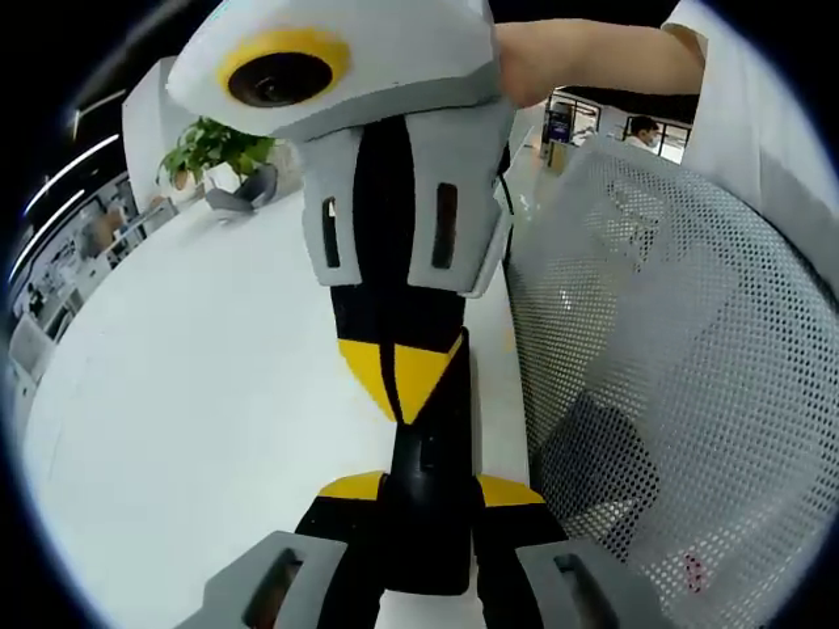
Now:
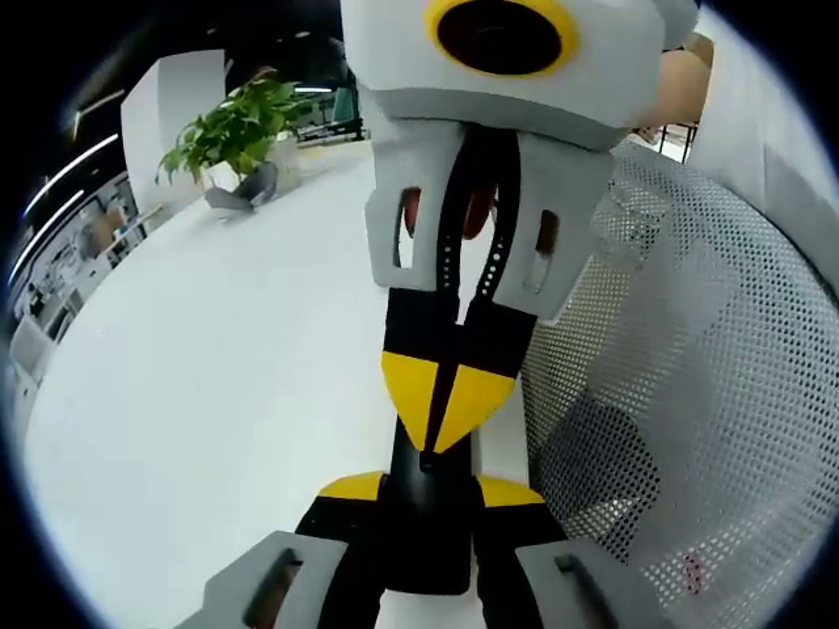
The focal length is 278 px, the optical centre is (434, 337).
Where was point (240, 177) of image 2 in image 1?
[241, 178]
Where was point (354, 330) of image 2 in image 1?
hidden
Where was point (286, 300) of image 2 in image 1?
[286, 301]
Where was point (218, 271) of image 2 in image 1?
[218, 272]
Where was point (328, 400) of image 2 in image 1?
[327, 400]
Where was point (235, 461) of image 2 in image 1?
[233, 462]
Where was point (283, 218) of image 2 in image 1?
[283, 219]
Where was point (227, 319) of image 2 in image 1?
[227, 319]
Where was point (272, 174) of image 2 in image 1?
[272, 176]
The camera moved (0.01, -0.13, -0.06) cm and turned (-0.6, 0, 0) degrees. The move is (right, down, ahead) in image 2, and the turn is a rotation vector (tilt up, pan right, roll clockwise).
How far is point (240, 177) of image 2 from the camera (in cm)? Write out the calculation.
Match in image 1: (241, 178)
Lens distortion: too large to triangulate
Depth ~ 42.9 cm
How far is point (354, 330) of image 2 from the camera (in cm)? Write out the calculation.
Match in image 1: hidden, so can't triangulate
Depth ~ 19.9 cm
